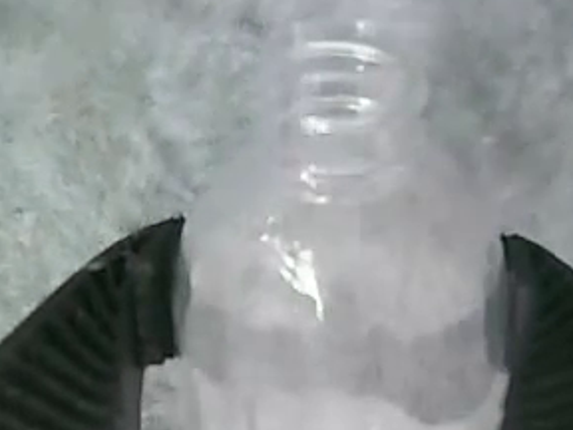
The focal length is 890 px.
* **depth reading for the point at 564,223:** 15.1 centimetres
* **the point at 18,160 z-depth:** 15.8 centimetres
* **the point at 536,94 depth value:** 13.7 centimetres
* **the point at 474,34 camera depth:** 13.2 centimetres
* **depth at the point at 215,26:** 13.8 centimetres
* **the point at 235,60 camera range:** 14.0 centimetres
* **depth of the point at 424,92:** 13.5 centimetres
